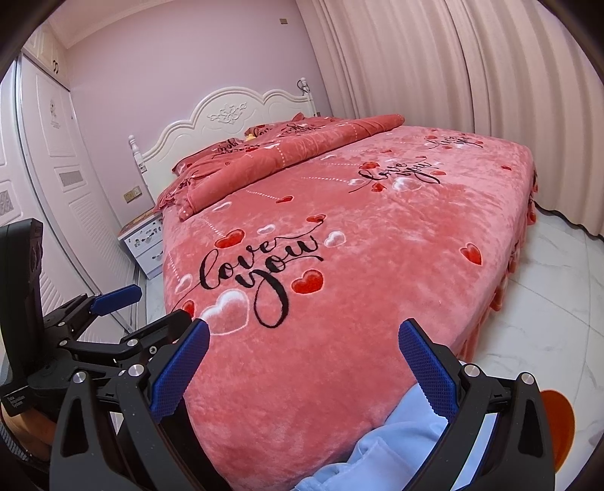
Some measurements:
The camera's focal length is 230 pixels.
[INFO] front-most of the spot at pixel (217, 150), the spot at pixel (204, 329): The spot at pixel (204, 329).
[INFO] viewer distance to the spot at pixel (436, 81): 1182 millimetres.
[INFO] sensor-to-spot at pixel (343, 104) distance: 2065 millimetres.
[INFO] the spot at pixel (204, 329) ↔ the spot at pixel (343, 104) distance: 2601 millimetres.
